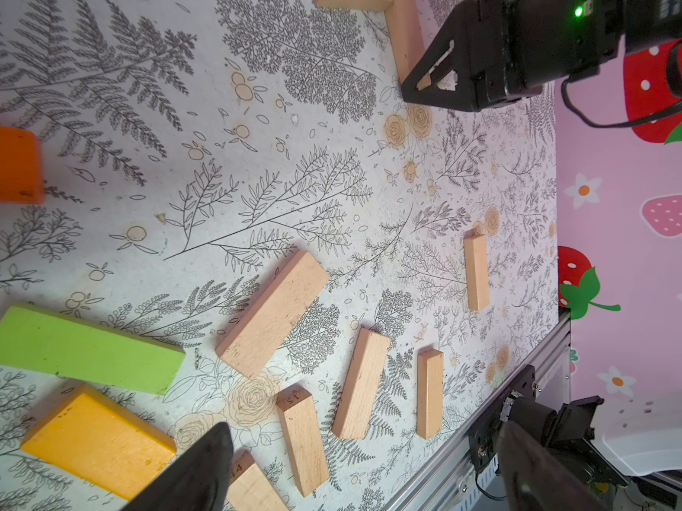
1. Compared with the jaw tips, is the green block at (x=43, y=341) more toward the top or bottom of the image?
top
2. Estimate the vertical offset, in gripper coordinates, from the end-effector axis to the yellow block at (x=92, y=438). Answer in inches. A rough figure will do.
down by 2
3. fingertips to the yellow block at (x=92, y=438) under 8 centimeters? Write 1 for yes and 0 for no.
0
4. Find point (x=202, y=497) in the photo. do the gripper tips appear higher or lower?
higher
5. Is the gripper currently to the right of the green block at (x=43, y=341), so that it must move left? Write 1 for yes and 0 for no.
1
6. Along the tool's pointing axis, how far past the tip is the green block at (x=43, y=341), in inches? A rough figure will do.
2
